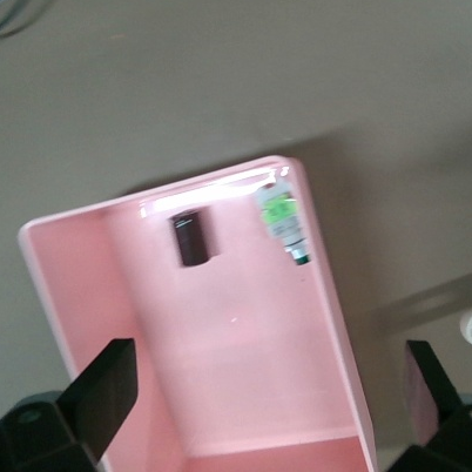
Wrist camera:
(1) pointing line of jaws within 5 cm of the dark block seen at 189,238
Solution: No
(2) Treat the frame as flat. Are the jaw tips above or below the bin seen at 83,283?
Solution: In the frame, the jaw tips are below the bin seen at 83,283.
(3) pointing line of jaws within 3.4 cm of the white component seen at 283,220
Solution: Yes
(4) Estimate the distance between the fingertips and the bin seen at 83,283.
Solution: The bin seen at 83,283 is located 335 mm from the end effector's fingertips.
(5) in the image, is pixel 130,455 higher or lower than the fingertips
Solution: In the image, pixel 130,455 appears lower than the fingertips.
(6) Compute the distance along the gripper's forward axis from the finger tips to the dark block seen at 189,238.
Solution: The axial distance from the jaws to the dark block seen at 189,238 is 283 mm.
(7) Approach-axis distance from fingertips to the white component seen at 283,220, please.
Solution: Along the tool axis, the white component seen at 283,220 sits beyond the tool tip by 258 mm.
